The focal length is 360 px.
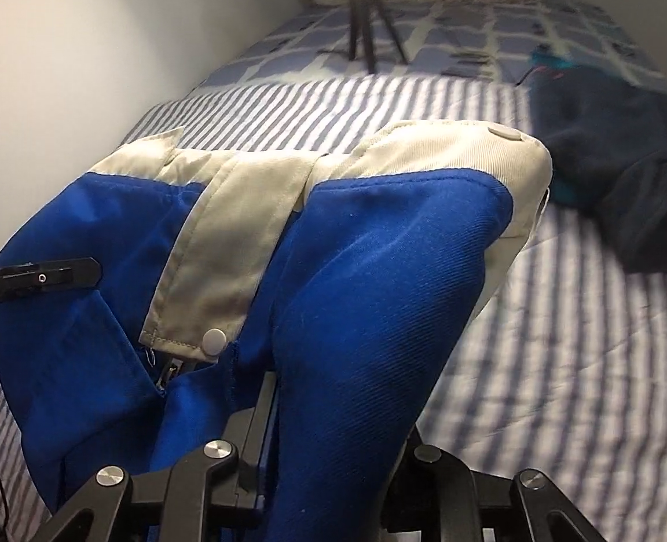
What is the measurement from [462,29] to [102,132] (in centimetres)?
81.1

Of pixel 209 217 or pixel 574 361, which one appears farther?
pixel 574 361

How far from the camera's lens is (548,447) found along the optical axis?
183 millimetres

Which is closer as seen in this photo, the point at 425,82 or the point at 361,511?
the point at 361,511

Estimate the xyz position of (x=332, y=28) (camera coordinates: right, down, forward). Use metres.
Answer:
(0.008, -0.635, 0.787)

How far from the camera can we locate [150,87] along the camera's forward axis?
642 millimetres

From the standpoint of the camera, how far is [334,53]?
0.65 m

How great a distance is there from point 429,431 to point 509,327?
3.73 inches

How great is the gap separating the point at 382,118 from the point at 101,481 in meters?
0.46

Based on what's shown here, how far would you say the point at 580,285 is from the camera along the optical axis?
0.24 metres

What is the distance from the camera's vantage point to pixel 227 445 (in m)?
0.08

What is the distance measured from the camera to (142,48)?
1.924 feet

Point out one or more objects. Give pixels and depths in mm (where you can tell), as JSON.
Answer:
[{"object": "quilt", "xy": [604, 381], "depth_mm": 196}, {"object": "white wall", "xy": [25, 62]}, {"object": "tripod", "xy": [366, 28], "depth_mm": 460}, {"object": "dark blue garment", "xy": [662, 201]}]

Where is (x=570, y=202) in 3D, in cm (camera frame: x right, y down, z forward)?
(22.4, -6.7, 28.3)

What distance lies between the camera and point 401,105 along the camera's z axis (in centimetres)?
44.8

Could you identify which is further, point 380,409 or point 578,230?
point 578,230

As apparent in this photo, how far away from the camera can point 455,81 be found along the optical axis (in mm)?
466

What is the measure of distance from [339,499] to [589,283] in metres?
0.28
